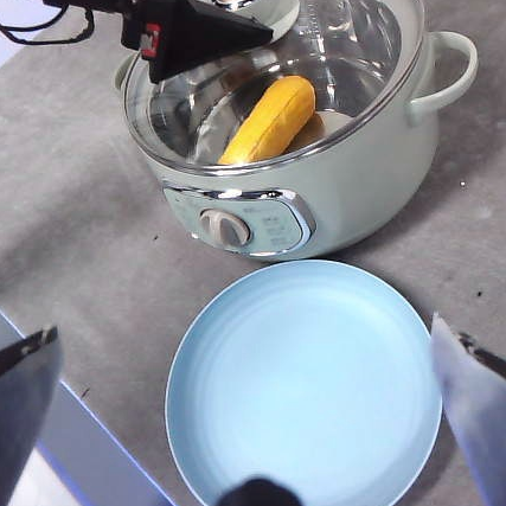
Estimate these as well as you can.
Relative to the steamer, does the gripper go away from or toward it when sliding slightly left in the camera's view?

away from

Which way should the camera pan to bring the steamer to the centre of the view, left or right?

right

